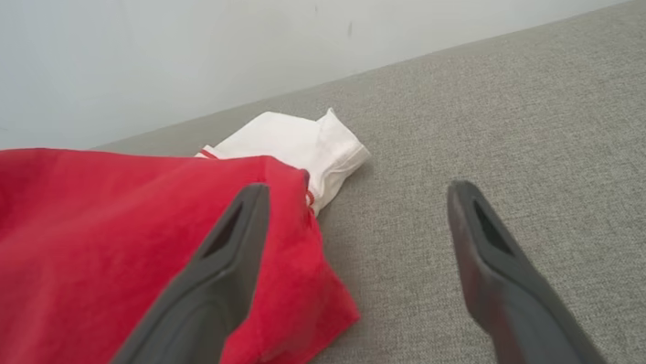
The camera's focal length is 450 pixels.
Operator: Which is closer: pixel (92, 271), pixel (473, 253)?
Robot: pixel (473, 253)
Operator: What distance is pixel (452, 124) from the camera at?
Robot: around 26.9 cm
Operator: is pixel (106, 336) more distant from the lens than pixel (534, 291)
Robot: yes
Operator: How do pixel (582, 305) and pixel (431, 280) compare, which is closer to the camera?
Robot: pixel (582, 305)
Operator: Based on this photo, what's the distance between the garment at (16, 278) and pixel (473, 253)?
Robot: around 17.0 cm
